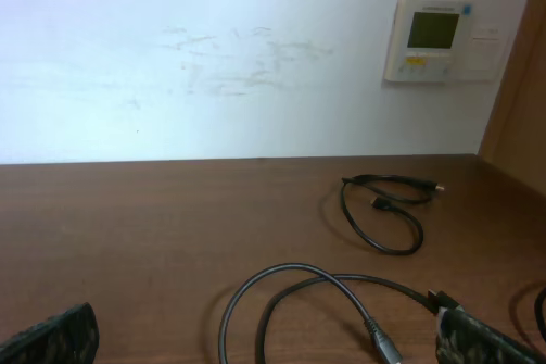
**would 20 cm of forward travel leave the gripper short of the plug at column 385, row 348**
no

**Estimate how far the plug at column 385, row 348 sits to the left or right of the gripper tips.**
Roughly 3.7 in to the right for the plug at column 385, row 348.

